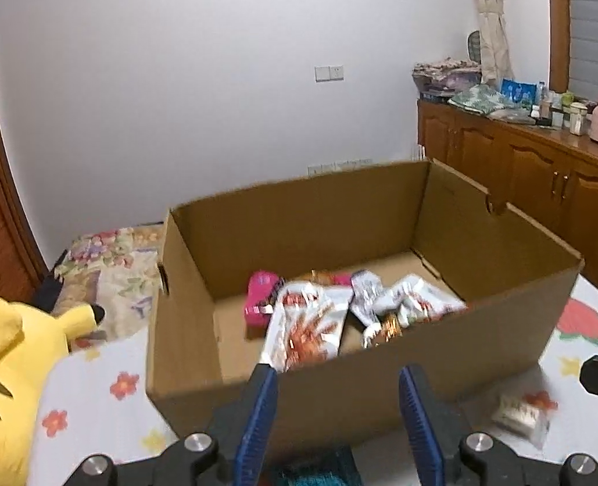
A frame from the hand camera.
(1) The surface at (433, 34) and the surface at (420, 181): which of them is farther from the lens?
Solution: surface at (433, 34)
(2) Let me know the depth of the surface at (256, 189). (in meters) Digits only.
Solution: 0.36
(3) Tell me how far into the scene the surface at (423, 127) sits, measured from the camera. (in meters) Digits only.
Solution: 2.09
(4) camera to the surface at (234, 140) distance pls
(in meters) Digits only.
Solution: 1.94
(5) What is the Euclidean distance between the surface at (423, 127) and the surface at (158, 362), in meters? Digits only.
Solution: 2.25
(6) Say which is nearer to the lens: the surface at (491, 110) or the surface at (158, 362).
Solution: surface at (158, 362)
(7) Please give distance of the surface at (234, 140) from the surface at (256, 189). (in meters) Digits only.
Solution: 1.69
